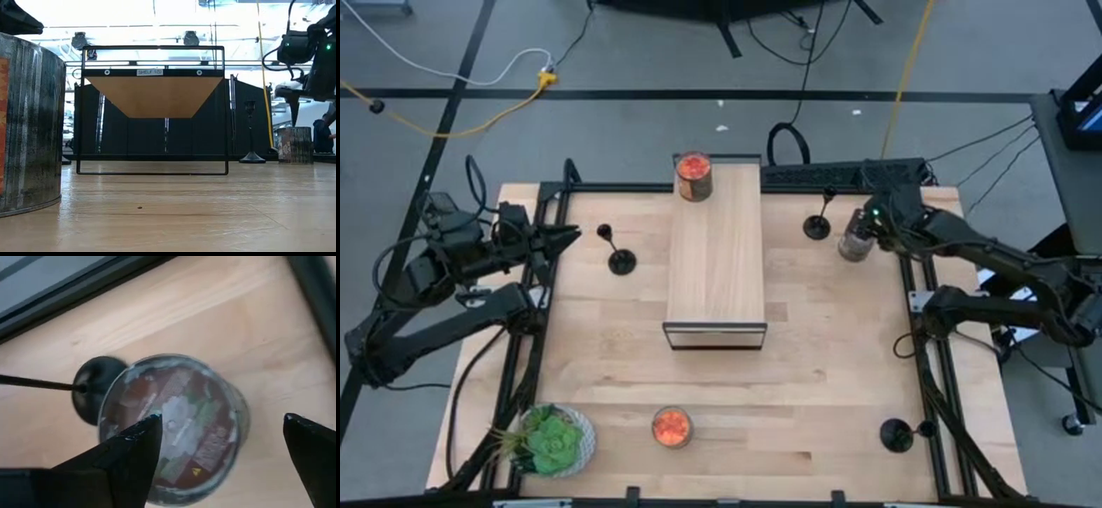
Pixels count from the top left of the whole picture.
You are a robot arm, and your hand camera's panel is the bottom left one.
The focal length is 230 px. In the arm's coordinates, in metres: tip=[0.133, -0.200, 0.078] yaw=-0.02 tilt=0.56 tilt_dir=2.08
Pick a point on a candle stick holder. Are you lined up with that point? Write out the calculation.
Candle stick holder: pixel (92, 389)
Spot straight below the gripper: (227, 419)
Error right in the image ≈ -0.135 m
Error up in the image ≈ 0.024 m
Image right, in the arm's axes = (cos(yaw), sin(yaw)) = (cos(-0.02), sin(-0.02)) = (1.000, -0.020)
Image up, in the arm's axes = (-sin(yaw), cos(yaw)) = (0.020, 1.000)
Move = error right × image right + error up × image up = -0.135 × (1.000, -0.020) + 0.024 × (0.020, 1.000) = (-0.135, 0.027) m
Target = tip + move = (0.133, -0.200) + (-0.135, 0.027) = (-0.002, -0.173) m
Length of the move = √((-0.135)² + 0.027²) = 0.138 m
Lined up (within 0.02 m)? 0.138 ≥ 0.02, so no
